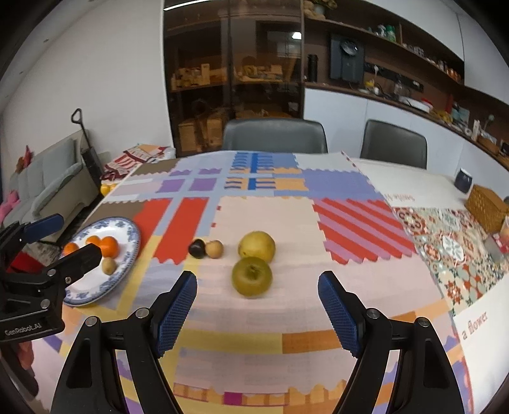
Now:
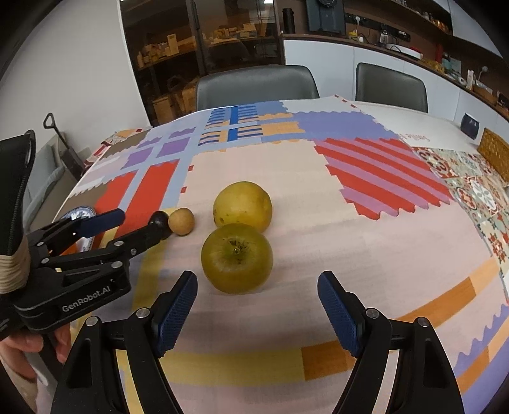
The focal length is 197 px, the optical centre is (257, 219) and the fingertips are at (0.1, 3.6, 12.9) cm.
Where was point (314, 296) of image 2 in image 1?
[295, 306]
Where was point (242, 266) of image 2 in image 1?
[255, 281]
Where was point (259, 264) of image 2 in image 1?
[265, 281]
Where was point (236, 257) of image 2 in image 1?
[252, 275]
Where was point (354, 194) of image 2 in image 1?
[333, 245]
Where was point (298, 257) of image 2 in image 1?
[288, 282]
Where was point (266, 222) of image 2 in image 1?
[271, 258]
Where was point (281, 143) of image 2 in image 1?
[288, 199]
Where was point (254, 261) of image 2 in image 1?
[262, 279]
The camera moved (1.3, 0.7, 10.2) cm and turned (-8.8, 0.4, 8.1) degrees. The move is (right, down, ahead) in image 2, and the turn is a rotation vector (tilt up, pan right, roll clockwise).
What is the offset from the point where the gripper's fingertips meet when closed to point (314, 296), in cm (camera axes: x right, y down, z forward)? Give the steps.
Same point in image 1: (295, 306)
Lens distortion: too large to triangulate
Depth by eye ≈ 13.4 cm
Right of the camera ≈ 4.2 cm
Down from the camera ≈ 5.7 cm
Offset = (right, down, depth) − fingertips = (4.2, 5.7, 13.4) − (0.1, 3.6, 12.9) = (4.1, 2.1, 0.5) cm
Between the fingers? no
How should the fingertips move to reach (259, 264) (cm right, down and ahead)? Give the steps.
Same point in image 1: (265, 281)
Lens distortion: too large to triangulate
Depth by eye ≈ 11.6 cm
Right of the camera = (x − centre x) × depth / focal length = (259 − 257) × 11.6 / 197 = 0.1 cm
Down from the camera = (y − centre y) × depth / focal length = (264 − 219) × 11.6 / 197 = 2.6 cm
Offset = (right, down, depth) − fingertips = (0.1, 2.6, 11.6) − (0.1, 3.6, 12.9) = (0.0, -1.0, -1.3) cm
Between the fingers? maybe
